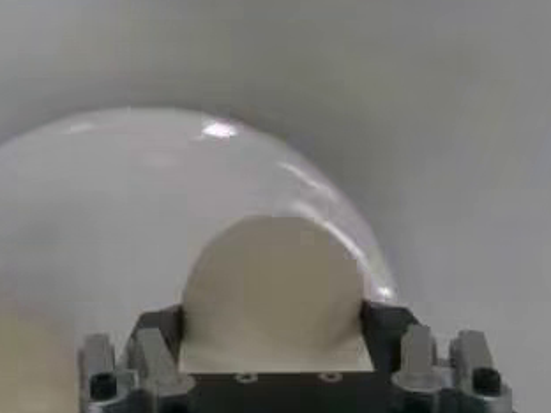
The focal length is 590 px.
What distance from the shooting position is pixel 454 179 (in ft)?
1.322

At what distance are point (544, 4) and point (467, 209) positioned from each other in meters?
0.160

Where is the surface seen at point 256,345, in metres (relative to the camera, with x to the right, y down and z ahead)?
(-0.008, 0.055, 0.235)

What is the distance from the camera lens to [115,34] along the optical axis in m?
0.331

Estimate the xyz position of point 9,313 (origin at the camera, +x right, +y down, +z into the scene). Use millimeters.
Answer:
(-144, 57, 311)

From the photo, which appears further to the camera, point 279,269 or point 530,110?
point 530,110

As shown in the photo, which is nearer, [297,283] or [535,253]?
[297,283]

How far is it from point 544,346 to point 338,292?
0.261 m

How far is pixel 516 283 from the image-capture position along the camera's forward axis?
42.1cm

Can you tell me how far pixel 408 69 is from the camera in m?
0.390

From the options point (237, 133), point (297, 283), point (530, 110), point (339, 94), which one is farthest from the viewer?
point (530, 110)

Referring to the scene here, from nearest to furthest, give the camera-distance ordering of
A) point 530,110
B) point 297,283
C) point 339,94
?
point 297,283 → point 339,94 → point 530,110

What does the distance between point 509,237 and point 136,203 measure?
259 mm

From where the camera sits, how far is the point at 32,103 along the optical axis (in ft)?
1.043

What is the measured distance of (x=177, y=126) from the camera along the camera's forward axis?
1.039 feet

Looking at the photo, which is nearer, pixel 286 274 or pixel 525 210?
pixel 286 274

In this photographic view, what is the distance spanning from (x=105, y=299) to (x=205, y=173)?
9.1 centimetres

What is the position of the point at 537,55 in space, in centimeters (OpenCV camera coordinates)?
(18.7, -10.8, 42.1)

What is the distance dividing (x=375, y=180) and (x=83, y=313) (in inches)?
7.77

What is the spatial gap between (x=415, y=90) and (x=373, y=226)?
0.095 m

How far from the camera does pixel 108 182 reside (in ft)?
1.048

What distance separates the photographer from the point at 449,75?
1.311ft

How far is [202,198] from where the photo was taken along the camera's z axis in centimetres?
33.8
